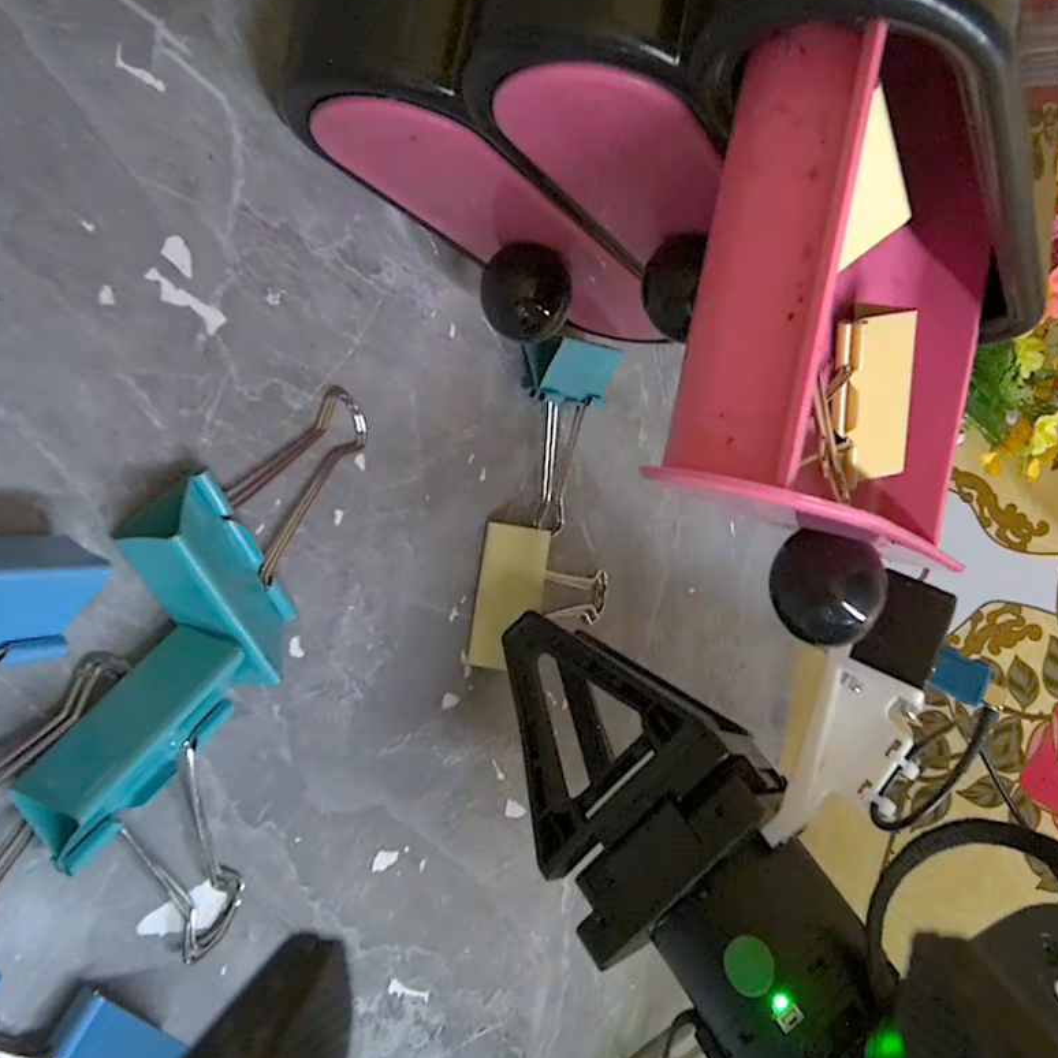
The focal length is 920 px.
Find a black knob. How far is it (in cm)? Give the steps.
Position in the image: (829, 576)
Opposite edges: (770, 587), (886, 587)
Size in the image = 886 - 770 = 116 px
Real size ~ 3.3 cm
Depth = focal length * real size / size in the image = 920 * 3.3 / 116 = 26.2 cm
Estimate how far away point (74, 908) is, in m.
0.214
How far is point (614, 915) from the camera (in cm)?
26.4
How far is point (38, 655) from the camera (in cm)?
19.5
